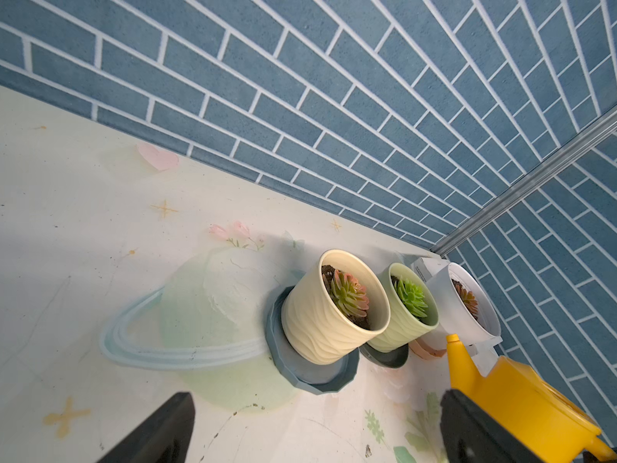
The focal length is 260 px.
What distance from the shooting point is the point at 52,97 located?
1.215 feet

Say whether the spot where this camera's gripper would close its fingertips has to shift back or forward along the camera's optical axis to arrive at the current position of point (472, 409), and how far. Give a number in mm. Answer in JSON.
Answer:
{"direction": "back", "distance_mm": 17}

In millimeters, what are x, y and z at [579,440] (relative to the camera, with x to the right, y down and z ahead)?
(266, 191, 232)

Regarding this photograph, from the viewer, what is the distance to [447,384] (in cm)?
44.7

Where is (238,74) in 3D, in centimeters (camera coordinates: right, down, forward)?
(-10.1, -21.0, 39.1)

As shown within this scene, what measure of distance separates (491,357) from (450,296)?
40.1cm

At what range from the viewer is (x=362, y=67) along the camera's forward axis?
16.37 inches

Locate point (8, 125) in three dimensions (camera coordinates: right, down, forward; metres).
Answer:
(-0.326, -0.108, 0.301)

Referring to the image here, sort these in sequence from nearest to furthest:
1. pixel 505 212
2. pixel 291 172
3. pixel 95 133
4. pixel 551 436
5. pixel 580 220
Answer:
pixel 551 436 < pixel 95 133 < pixel 291 172 < pixel 580 220 < pixel 505 212

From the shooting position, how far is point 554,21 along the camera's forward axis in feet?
1.389

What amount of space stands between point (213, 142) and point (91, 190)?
0.197m

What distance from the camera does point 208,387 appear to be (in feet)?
0.791

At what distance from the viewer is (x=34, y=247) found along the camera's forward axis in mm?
239

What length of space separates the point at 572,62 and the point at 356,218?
489 mm

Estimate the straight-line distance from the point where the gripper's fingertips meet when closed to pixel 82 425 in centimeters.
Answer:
20.4

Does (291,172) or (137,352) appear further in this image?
(291,172)

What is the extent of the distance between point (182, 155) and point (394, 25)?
38.0 centimetres

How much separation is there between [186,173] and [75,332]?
0.249 metres

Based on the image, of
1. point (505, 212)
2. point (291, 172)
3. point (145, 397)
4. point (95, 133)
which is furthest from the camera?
point (505, 212)

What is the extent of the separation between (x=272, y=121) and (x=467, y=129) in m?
0.408

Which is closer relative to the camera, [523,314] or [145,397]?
[145,397]

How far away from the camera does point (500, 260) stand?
2.359 ft

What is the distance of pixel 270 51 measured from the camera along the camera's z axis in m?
0.378

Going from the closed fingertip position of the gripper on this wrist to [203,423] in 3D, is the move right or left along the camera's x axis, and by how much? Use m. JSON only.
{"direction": "left", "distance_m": 0.095}

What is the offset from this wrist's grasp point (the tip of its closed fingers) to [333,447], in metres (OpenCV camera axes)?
(0.025, 0.165, 0.178)

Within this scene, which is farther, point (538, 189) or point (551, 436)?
point (538, 189)

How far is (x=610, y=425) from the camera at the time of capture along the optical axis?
0.494m
